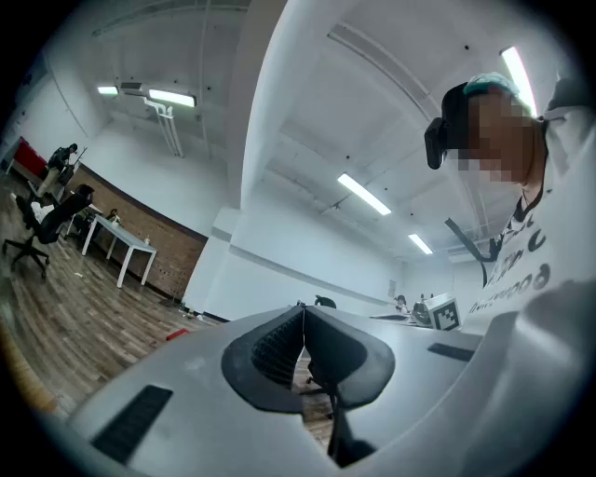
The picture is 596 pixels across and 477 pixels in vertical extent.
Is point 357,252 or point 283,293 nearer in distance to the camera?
point 283,293

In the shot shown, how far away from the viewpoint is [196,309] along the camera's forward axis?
199.4cm

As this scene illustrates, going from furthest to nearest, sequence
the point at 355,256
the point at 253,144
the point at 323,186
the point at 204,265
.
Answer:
the point at 355,256
the point at 323,186
the point at 204,265
the point at 253,144

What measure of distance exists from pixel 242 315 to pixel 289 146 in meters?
3.366

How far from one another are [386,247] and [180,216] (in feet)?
18.314

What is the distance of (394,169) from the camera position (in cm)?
214.1

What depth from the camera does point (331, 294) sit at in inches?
130.84

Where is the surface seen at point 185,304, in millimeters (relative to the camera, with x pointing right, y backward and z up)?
(-2031, -1924, -1172)

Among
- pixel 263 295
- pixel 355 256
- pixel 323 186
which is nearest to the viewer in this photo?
pixel 263 295

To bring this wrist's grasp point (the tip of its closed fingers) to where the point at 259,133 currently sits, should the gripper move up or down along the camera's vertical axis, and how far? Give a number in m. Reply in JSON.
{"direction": "up", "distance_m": 1.230}

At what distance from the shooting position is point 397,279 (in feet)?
14.488

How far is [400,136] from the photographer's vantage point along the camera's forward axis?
1.619 metres

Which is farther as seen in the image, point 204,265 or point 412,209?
point 412,209

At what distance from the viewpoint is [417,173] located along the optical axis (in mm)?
2006

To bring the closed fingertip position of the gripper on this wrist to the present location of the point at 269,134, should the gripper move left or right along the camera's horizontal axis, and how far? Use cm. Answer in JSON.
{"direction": "left", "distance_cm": 46.4}

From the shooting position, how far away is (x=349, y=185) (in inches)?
85.04

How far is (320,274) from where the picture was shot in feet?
10.566

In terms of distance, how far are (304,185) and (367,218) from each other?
6.165 ft

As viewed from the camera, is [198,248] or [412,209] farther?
[412,209]

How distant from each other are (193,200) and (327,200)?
2.918 metres

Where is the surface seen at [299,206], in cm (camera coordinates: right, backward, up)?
(-5.4, -337.4, 75.9)

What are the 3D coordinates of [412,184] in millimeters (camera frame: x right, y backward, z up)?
(2158, -2250, 1030)

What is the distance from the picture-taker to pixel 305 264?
312.4 centimetres

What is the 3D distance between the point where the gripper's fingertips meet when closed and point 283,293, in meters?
3.032

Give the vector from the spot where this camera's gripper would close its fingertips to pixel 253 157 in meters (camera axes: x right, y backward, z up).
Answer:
(-0.648, -1.576, 1.120)

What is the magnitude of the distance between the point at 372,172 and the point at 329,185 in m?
0.951

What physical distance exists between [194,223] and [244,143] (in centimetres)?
204.6
